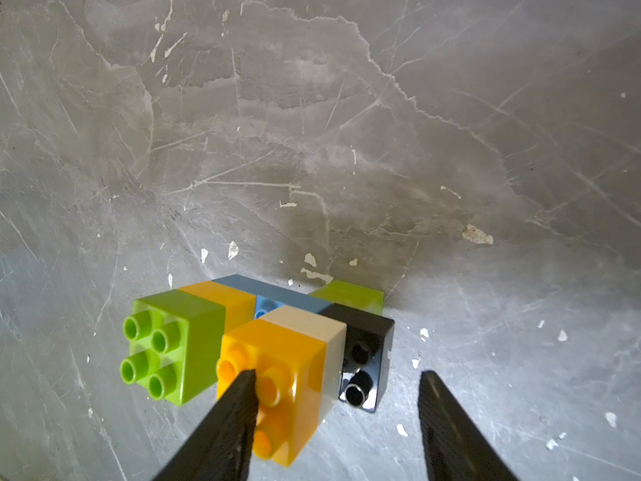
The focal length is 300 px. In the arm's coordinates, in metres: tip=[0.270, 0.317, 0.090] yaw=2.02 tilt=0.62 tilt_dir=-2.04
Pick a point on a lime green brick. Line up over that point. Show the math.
Lime green brick: pixel (352, 295)
Spot straight below the gripper: (360, 356)
Offset right in the picture ≈ -0.020 m
Offset up in the picture ≈ 0.012 m
Picture right, in the arm's axes = (cos(yaw), sin(yaw)) = (cos(2.02), sin(2.02)) = (-0.434, 0.901)
Picture up, in the arm's axes = (-sin(yaw), cos(yaw)) = (-0.901, -0.434)
Move = offset right × picture right + offset up × picture up = -0.020 × (-0.434, 0.901) + 0.012 × (-0.901, -0.434) = (-0.002, -0.023) m
Target = tip + move = (0.270, 0.317) + (-0.002, -0.023) = (0.268, 0.294) m
Distance to move = √((-0.002)² + (-0.023)²) = 0.023 m
Already lined up (within 0.02 m)? 0.023 ≥ 0.02, so no
